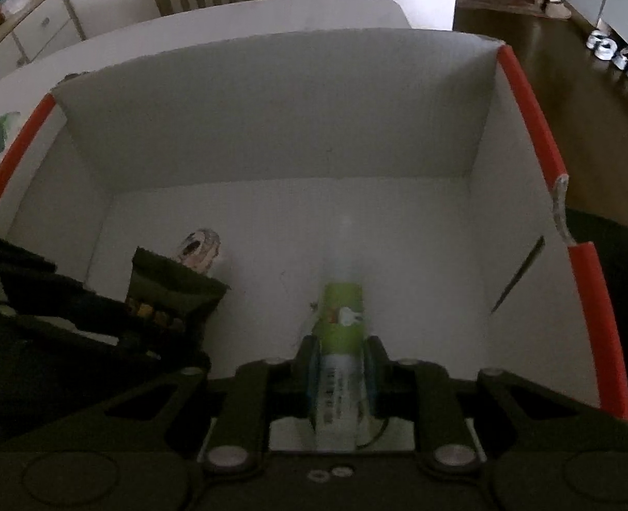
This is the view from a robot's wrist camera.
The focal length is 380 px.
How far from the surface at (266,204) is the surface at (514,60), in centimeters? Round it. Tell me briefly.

distance from the surface at (514,60) to the surface at (266,204) is roughly 17 cm

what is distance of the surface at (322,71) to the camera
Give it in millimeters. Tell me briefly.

From the viewpoint of this photo, the surface at (322,71) is 188 mm away.

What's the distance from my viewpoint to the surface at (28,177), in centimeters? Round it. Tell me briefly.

The surface at (28,177) appears at a camera distance of 18 cm.

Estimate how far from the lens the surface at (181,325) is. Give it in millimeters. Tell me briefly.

The surface at (181,325) is at a depth of 178 mm.

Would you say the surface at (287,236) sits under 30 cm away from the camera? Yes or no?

yes

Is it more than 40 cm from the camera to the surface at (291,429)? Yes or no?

no

